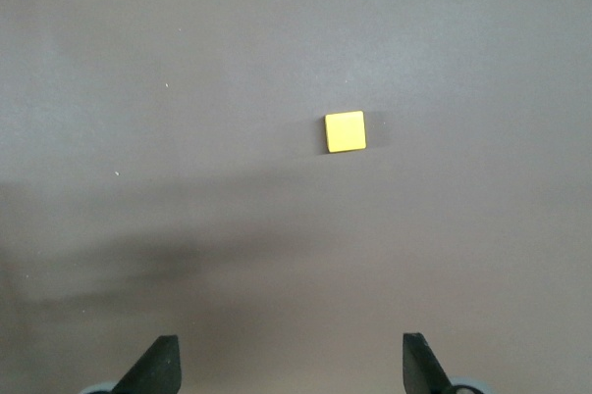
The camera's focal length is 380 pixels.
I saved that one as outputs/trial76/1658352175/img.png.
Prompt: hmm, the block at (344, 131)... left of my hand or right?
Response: right

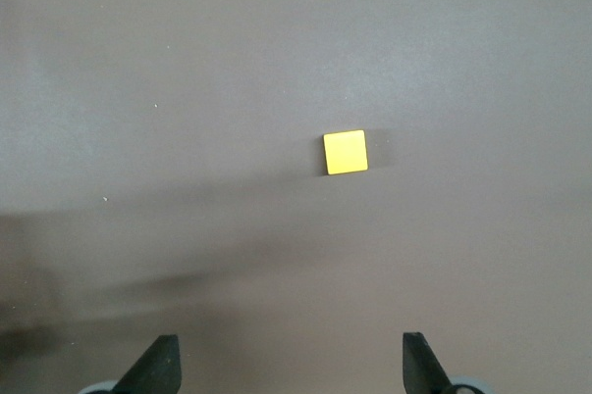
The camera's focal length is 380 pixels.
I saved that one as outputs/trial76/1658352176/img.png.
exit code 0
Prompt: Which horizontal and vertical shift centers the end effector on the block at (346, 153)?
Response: right 5.4 centimetres; up 8.5 centimetres

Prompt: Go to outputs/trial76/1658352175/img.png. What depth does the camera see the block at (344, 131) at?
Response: 54.1 centimetres

